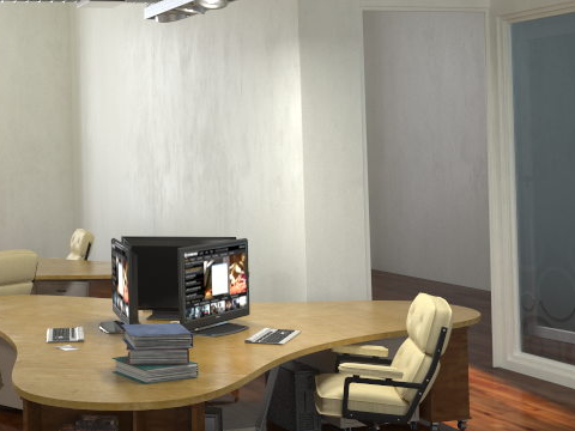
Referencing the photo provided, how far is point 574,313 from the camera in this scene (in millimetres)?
8905

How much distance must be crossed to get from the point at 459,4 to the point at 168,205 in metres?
3.84

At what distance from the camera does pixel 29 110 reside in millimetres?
14534

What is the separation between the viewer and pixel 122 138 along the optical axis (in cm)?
1277

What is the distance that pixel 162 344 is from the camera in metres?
5.36

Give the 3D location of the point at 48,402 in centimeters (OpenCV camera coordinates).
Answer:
(-111, 88, 493)

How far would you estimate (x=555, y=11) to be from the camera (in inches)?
347

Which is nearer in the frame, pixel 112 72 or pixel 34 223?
pixel 112 72

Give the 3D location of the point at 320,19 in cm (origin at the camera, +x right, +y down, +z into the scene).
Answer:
(26, -158, 871)

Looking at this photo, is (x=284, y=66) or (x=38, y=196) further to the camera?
(x=38, y=196)

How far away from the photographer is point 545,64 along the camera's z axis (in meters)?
8.99

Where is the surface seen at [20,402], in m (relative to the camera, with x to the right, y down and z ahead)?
(-1.87, 1.34, 7.43)

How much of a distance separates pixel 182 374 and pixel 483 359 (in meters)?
5.06

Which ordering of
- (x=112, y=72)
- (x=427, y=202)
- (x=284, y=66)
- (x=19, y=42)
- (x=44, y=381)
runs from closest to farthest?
(x=44, y=381) < (x=284, y=66) < (x=112, y=72) < (x=19, y=42) < (x=427, y=202)

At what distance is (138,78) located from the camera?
12164 millimetres

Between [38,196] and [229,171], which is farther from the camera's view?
[38,196]

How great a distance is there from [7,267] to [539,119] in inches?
180

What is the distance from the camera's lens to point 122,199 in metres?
12.9

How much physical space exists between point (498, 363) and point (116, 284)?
12.8 feet

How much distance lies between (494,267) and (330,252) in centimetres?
154

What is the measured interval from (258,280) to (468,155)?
593 cm

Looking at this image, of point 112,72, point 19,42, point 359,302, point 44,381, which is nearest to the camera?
point 44,381

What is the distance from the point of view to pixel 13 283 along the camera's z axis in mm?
9357
